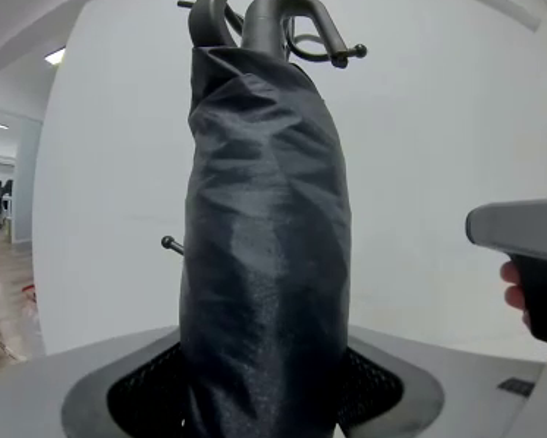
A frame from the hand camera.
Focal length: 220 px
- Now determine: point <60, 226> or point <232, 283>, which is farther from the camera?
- Point <60, 226>
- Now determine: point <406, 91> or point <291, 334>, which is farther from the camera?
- Point <406, 91>
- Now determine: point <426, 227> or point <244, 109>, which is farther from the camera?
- Point <426, 227>
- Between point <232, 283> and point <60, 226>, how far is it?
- 1079 mm
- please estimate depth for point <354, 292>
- 602 mm
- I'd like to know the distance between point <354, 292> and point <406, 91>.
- 620 mm
